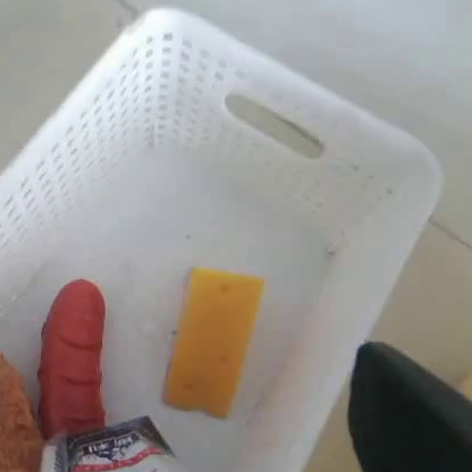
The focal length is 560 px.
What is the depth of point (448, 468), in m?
0.083
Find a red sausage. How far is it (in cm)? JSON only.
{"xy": [73, 356], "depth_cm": 24.6}
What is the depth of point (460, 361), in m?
0.287
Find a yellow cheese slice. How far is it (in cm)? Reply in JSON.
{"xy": [213, 339], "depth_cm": 25.1}
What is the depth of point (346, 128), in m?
0.242
